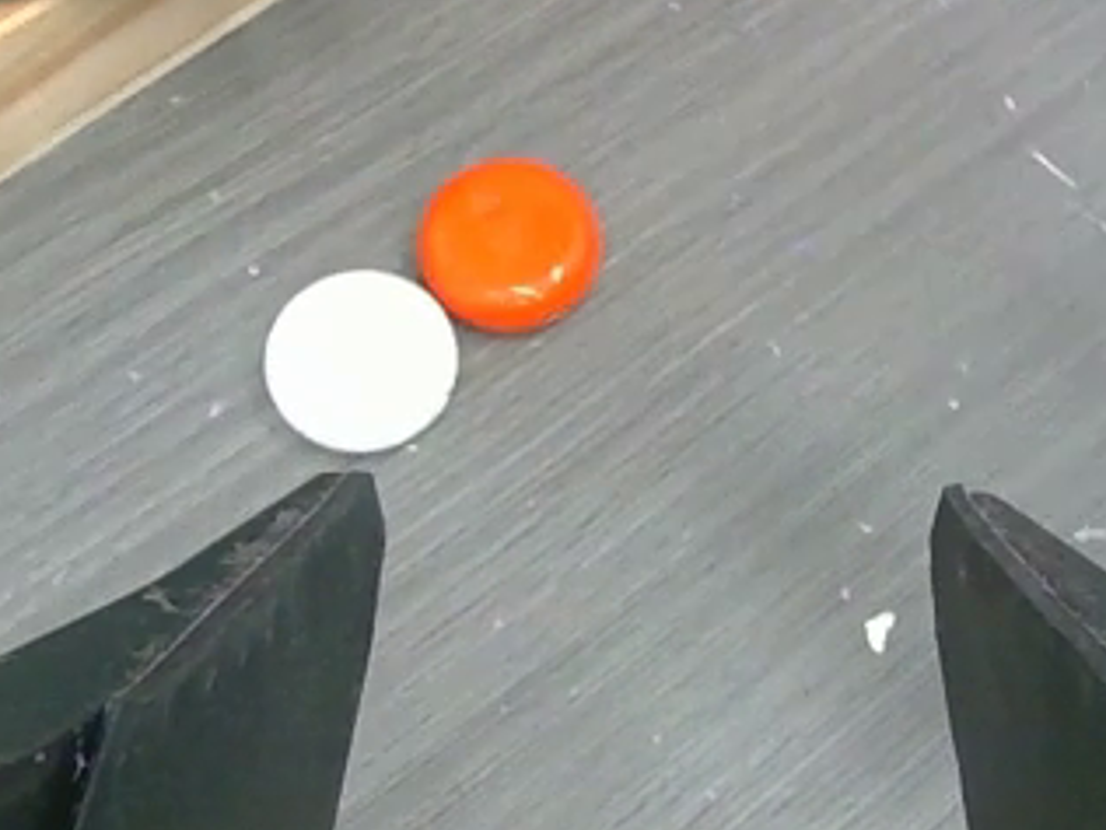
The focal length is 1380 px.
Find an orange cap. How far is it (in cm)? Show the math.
Pixel: (509, 232)
Opposite edges: (421, 245), (600, 245)
Size in the image = 600 − 421 = 179 px
True size ≈ 4.8 cm
Depth = focal length × true size ÷ size in the image = 1380 × 4.8 ÷ 179 = 37.0 cm
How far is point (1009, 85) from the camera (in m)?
0.422
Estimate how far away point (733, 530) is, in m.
0.360
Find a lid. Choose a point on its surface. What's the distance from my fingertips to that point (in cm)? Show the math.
Where the fingertips would meet: pixel (649, 509), depth ≈ 14.9 cm
Lid: pixel (362, 355), depth ≈ 35.8 cm
Forward = object depth − fingertip depth = 35.8 − 14.9 = 20.9 cm
Right of the fingertips ≈ -7.8 cm
Down from the fingertips ≈ -1.6 cm
Total distance = √(forward² + right² + down²) = √(20.9² + (-7.8)² + (-1.6)²) = 22.4 cm
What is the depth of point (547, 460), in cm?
36.4
